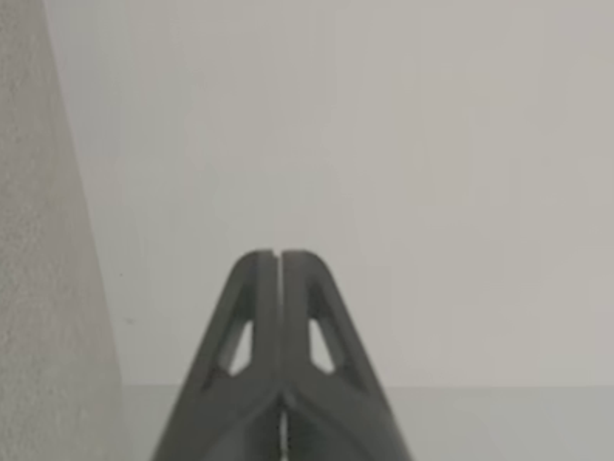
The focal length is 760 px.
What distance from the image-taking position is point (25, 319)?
0.347 meters

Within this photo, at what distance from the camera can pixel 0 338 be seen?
32.1cm

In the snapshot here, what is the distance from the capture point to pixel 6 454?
32.7 cm

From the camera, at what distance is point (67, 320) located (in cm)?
41.4

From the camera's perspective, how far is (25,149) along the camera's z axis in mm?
344

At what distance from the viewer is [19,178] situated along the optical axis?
33.7 centimetres

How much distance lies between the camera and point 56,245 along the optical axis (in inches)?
15.44

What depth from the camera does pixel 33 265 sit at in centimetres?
35.7
